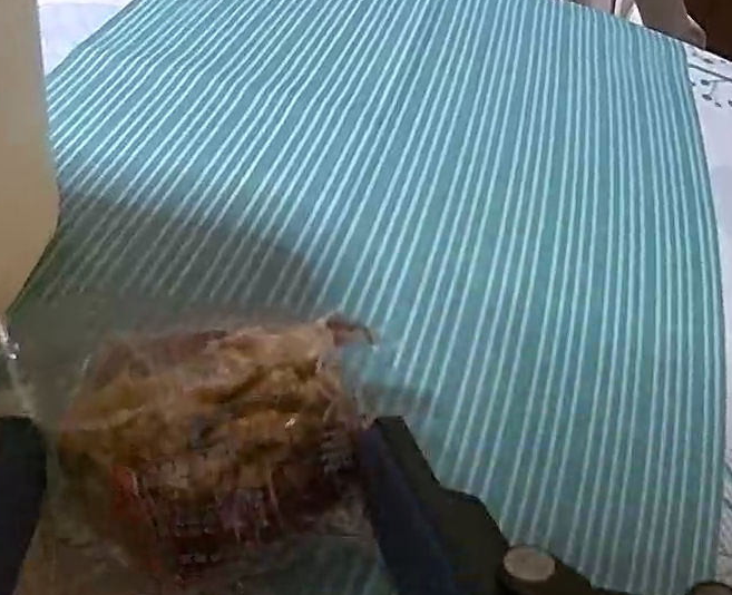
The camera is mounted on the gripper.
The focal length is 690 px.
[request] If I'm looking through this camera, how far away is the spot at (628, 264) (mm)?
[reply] Approx. 189 mm.
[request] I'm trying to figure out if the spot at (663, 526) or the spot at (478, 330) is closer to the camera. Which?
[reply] The spot at (663, 526).
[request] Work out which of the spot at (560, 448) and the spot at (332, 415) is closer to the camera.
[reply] The spot at (332, 415).
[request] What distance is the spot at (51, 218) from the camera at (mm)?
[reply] Approx. 153 mm.
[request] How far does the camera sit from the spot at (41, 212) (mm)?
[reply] Approx. 146 mm.
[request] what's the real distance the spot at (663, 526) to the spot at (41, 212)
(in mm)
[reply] Approx. 164 mm.
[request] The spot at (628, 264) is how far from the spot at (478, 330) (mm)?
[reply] Approx. 57 mm.
